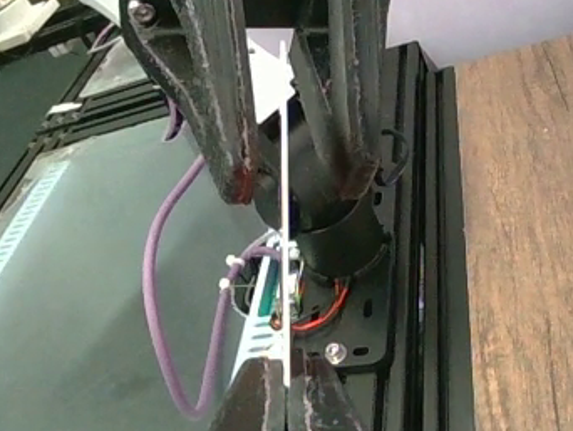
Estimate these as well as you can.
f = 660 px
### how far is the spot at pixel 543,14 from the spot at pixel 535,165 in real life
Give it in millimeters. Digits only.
242

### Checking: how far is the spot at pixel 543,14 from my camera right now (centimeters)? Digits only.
66.3

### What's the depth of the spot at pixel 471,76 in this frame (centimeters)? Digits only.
62.0

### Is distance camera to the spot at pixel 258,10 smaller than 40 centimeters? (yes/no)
yes

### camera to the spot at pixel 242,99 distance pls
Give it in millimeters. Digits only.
119

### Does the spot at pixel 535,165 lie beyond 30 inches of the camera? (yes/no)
no

